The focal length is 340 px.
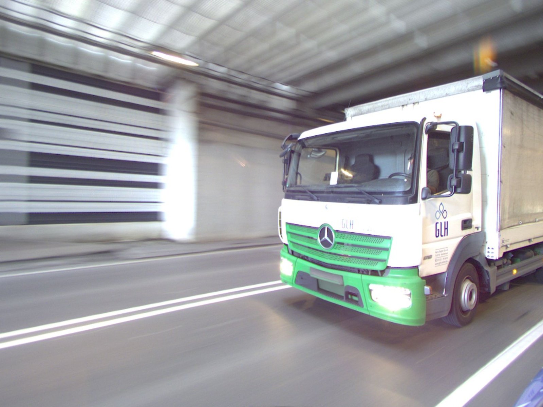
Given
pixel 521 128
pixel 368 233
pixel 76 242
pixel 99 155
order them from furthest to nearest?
pixel 99 155 > pixel 76 242 > pixel 521 128 > pixel 368 233

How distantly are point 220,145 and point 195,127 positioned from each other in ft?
3.14

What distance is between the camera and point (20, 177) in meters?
8.74

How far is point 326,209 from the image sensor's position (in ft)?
14.4

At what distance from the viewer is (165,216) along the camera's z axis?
36.4 ft

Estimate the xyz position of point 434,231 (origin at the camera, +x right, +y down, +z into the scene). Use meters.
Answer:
(1.72, 0.28, 3.50)

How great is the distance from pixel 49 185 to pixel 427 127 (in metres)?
9.37

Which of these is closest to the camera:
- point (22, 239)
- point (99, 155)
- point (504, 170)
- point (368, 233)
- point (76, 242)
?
point (368, 233)

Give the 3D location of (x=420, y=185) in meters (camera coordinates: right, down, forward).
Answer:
(1.55, -0.18, 3.44)

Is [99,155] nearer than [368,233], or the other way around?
[368,233]

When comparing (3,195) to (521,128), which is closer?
(521,128)

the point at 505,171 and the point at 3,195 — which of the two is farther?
the point at 3,195

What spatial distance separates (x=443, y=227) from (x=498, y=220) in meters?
1.20

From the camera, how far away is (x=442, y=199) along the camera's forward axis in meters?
3.58

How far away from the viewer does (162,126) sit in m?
11.0

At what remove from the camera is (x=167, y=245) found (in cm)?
944

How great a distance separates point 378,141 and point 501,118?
1.72 m

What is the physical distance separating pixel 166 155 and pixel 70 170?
2745mm

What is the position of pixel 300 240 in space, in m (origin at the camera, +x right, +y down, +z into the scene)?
(0.43, 0.52, 4.90)

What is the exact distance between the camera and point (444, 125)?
353 centimetres

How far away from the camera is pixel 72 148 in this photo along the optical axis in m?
9.44

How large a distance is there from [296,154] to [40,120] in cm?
772

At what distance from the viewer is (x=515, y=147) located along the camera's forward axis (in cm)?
426
